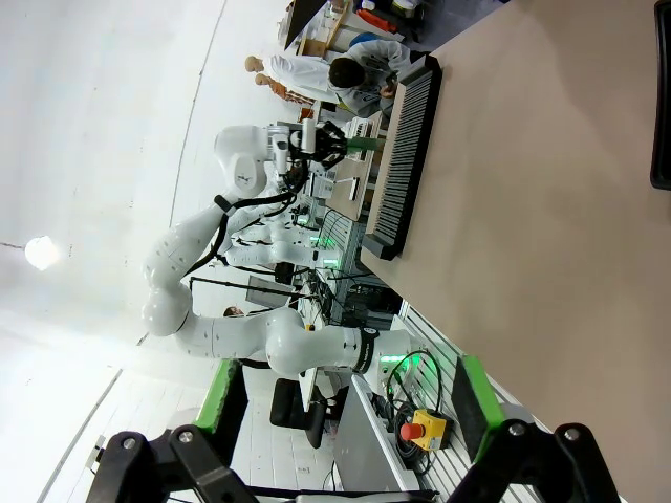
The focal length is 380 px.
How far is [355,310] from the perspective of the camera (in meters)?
2.44

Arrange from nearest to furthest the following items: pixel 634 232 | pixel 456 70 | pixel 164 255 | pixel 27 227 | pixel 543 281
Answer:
1. pixel 634 232
2. pixel 543 281
3. pixel 456 70
4. pixel 164 255
5. pixel 27 227

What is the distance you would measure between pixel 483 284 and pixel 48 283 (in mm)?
6210

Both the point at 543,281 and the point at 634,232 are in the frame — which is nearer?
the point at 634,232

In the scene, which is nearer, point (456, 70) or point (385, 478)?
point (456, 70)

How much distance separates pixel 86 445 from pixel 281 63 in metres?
3.85

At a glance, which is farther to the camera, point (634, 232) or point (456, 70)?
point (456, 70)

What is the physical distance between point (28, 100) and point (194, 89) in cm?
273.9

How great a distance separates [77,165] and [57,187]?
46.4 cm

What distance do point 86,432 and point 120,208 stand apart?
10.934 feet

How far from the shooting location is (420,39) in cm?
350.2

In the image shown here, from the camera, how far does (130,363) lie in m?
3.76

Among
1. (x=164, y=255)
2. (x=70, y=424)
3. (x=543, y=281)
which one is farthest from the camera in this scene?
(x=70, y=424)

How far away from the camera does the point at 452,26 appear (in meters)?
2.78

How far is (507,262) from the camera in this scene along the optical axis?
47.2cm

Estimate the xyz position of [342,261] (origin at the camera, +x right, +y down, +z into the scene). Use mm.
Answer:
(26, 8, 2077)

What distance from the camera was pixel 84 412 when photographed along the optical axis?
105.16 inches

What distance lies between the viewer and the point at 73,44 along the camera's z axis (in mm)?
3949

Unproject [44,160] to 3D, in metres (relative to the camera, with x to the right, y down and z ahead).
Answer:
(-4.325, -1.464, 4.237)

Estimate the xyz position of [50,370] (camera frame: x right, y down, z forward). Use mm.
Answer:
(-2986, 1150, 3003)

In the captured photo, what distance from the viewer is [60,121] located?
13.727ft

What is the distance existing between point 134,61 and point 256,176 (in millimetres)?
5122

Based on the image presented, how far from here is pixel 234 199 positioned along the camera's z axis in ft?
2.92
